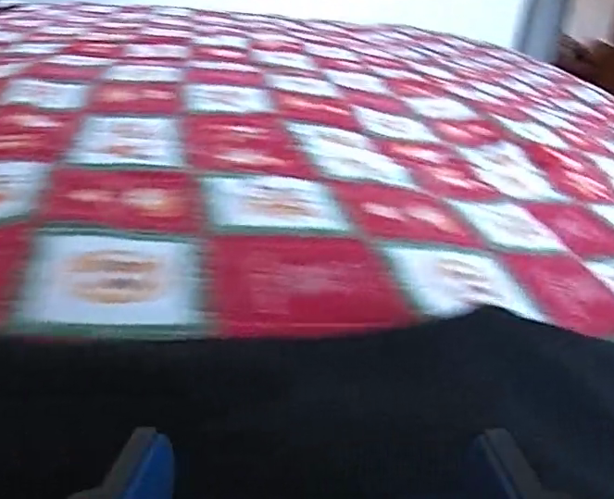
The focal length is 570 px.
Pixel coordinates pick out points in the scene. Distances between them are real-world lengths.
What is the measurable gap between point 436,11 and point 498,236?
2351mm

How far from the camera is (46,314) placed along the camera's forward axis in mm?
231

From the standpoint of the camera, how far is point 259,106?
570mm

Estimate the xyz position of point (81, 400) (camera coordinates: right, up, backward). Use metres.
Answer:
(-0.076, -0.049, -0.174)

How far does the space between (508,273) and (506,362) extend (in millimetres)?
132

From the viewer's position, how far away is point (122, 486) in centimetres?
8.7

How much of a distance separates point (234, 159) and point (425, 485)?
31.2 centimetres

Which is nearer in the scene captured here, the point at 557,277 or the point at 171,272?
the point at 171,272

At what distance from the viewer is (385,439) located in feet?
0.616

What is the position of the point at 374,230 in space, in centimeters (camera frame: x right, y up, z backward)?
(4.3, 1.2, -35.7)

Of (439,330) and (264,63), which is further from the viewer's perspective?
(264,63)

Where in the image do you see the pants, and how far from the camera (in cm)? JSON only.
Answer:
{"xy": [334, 451], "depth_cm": 18.0}

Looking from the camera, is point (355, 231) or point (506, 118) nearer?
point (355, 231)

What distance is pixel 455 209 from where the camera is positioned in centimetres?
43.1

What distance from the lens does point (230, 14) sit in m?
1.292

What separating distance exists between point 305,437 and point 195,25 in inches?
40.10

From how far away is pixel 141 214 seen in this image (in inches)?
12.87

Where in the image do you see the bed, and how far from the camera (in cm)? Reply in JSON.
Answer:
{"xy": [334, 182], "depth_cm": 42.0}

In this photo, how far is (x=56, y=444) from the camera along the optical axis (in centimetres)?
15.9
